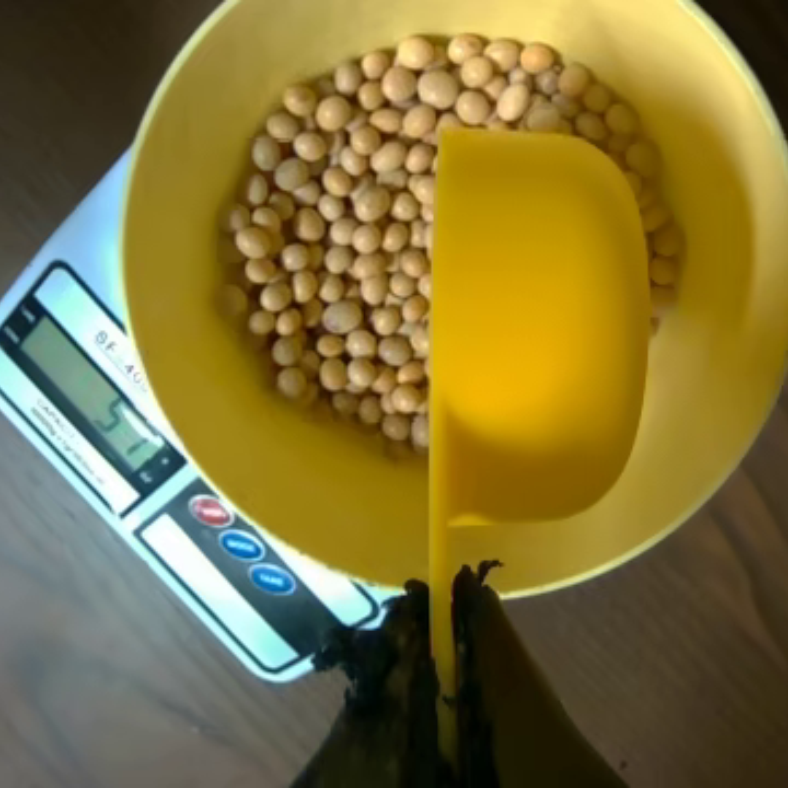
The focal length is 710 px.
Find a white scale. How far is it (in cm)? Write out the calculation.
Position in the image: (51, 357)
Opposite edges: (42, 250), (299, 675)
Span in the image = √((299 - 42)² + (675 - 250)²) = 497 px
Actual span ≈ 15.5 cm
Depth = focal length · actual span / span in the image = 710 · 15.5 / 497 = 22.1 cm
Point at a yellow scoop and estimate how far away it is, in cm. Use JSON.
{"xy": [539, 329], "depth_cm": 9.1}
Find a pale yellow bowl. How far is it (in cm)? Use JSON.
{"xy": [309, 480], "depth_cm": 15.4}
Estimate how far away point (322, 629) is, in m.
0.227
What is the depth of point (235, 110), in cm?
13.3
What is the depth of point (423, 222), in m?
0.155
